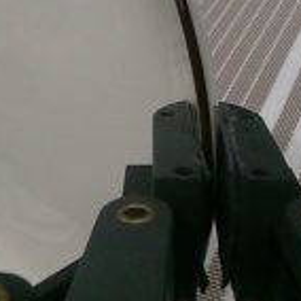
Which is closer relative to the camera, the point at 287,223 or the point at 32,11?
the point at 287,223

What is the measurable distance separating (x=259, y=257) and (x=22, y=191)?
4.70 inches

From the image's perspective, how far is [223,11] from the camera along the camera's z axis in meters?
0.34

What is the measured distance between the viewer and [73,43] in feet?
0.48

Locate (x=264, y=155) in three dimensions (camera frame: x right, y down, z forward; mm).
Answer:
(21, 1, 84)

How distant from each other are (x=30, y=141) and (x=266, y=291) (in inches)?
4.54

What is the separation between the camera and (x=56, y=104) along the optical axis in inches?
6.39

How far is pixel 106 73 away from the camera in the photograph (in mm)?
142

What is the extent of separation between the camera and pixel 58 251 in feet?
0.56

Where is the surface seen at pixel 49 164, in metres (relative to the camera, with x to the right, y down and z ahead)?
(-0.036, 0.005, 0.169)

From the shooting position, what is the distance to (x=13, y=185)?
0.18m

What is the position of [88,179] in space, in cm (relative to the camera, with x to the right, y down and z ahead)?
(-2.1, 1.0, 16.2)

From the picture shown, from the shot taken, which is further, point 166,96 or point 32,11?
point 32,11

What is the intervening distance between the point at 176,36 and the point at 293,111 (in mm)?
152

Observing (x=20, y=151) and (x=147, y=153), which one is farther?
(x=20, y=151)

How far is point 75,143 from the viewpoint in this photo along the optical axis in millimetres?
162

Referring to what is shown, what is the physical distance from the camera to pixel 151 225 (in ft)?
0.23

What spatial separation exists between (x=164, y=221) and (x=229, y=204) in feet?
0.06

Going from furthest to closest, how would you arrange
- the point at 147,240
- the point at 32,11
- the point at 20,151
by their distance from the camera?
the point at 20,151 > the point at 32,11 > the point at 147,240

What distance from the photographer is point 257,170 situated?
80 mm

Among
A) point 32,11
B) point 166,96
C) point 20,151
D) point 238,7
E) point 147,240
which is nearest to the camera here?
point 147,240

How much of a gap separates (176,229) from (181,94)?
53 mm

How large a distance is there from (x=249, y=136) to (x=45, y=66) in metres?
0.09
